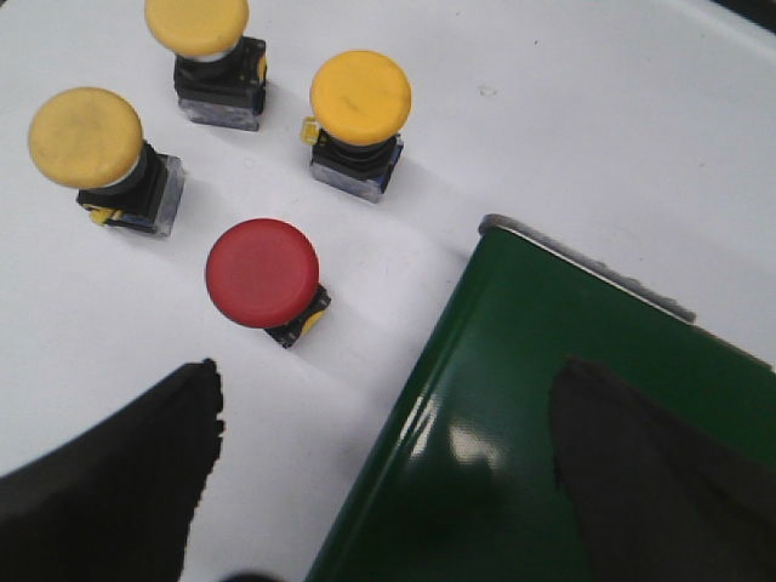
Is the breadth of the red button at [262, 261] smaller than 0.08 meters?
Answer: Yes.
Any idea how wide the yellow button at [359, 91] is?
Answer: ~0.037 meters.
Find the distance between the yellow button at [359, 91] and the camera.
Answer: ~0.221 meters.
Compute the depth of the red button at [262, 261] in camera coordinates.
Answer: ~0.203 meters.
